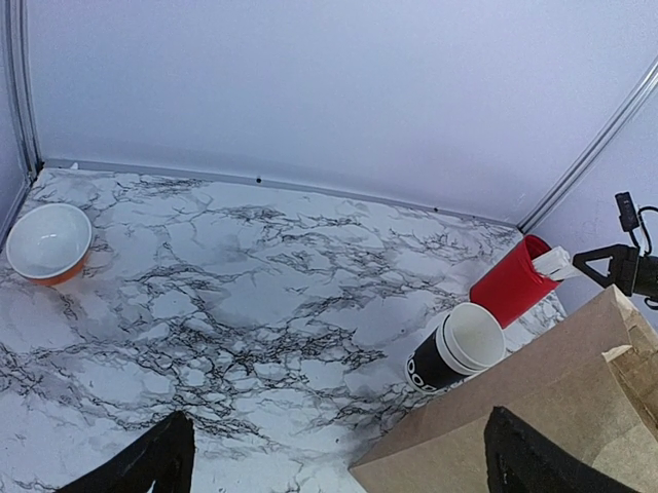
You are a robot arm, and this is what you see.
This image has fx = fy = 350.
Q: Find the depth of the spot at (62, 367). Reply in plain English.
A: Somewhere near 29.0 cm.
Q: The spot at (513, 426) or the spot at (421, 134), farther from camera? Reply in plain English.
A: The spot at (421, 134), I'd say.
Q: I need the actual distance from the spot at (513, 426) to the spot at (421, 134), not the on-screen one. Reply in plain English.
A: Best guess: 62.0 cm.
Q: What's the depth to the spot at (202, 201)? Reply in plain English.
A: Around 52.1 cm.
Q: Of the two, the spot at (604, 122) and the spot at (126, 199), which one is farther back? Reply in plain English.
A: The spot at (604, 122).
